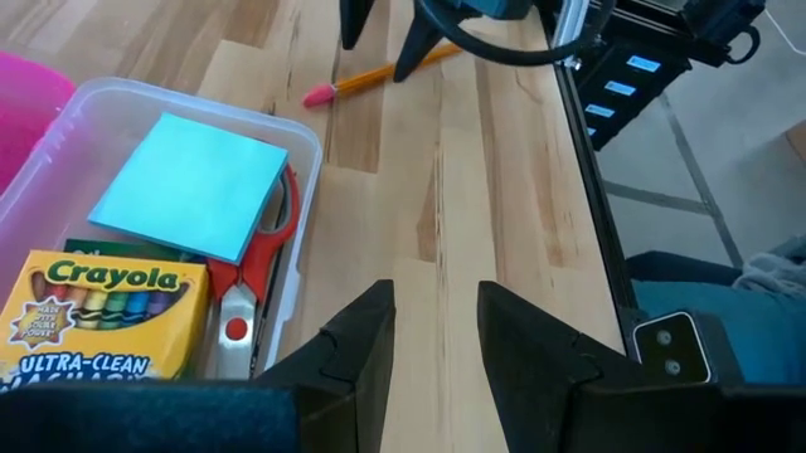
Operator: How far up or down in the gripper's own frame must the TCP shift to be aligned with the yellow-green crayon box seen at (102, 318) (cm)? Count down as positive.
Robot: 3.6
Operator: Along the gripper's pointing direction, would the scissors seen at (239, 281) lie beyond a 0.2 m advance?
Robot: No.
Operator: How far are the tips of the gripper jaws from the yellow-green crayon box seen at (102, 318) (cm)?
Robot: 14.8
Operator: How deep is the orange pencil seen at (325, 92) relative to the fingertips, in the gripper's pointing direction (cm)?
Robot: 22.7
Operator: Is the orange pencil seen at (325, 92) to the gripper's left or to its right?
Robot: left
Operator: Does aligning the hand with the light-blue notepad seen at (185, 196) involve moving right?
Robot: No.
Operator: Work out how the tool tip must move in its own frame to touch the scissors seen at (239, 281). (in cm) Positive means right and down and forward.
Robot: (-9.5, 3.9, 8.8)
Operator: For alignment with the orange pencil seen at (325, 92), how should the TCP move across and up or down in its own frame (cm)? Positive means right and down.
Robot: (-7.2, -4.8)
